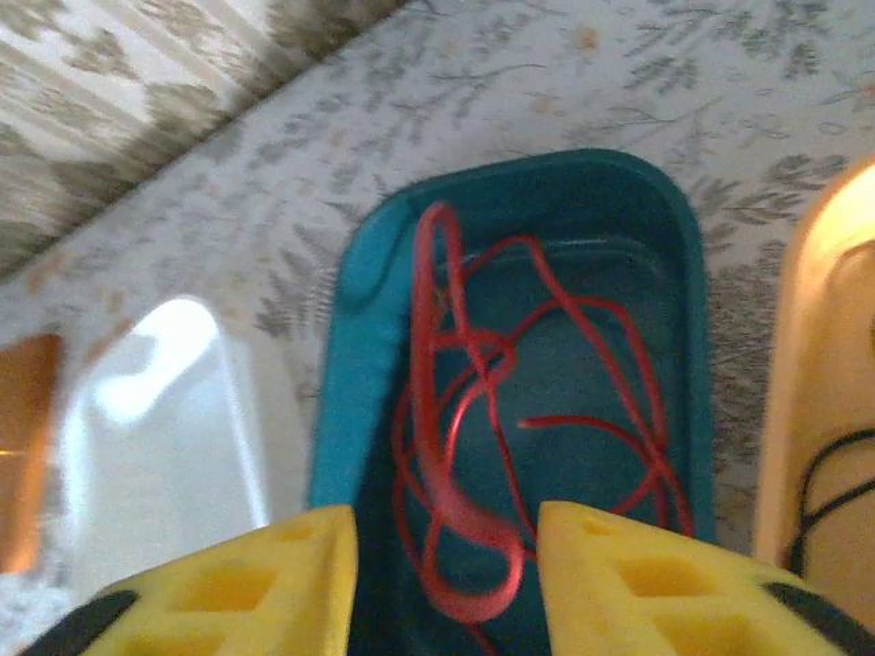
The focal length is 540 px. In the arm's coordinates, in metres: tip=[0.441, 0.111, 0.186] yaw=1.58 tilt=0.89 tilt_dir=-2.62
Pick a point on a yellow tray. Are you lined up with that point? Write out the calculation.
Yellow tray: at (822, 392)
Where the gripper would land if lowered vertically: (642, 506)
Gap right in the image: about 0.071 m
Gap up in the image: about 0.040 m
Image right, in the arm's axes = (cos(yaw), sin(yaw)) = (cos(1.58), sin(1.58)) = (-0.009, 1.000)
Image up, in the arm's axes = (-sin(yaw), cos(yaw)) = (-1.000, -0.009)
Move = gap right * image right + gap up * image up = 0.071 * (-0.009, 1.000) + 0.040 * (-1.000, -0.009) = (-0.041, 0.071) m
New position = tip + move = (0.441, 0.111) + (-0.041, 0.071) = (0.400, 0.182) m
Distance to move = sqrt((-0.041)^2 + 0.071^2) = 0.082 m
Lined up (within 0.02 m)? 0.082 >= 0.02, so no
